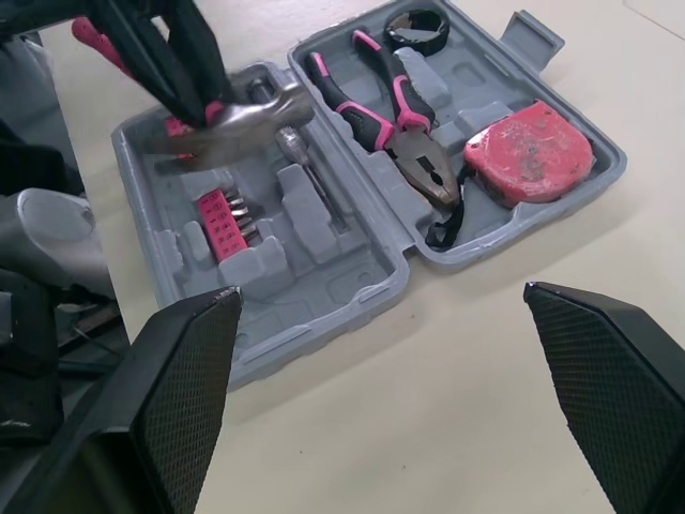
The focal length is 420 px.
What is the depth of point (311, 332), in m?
0.195
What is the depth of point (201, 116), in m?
0.193
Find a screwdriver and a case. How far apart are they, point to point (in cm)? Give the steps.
Screwdriver: pixel (291, 144), depth ≈ 25.9 cm
Case: pixel (315, 281), depth ≈ 21.7 cm
Gap across the image ≈ 8.3 cm
Depth gap = 25.9 - 21.7 = 4.2 cm
Straight-line distance = √(gap across the image² + depth gap²) = √(8.3² + 4.2²) = 9.3 cm
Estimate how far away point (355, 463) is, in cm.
18.3
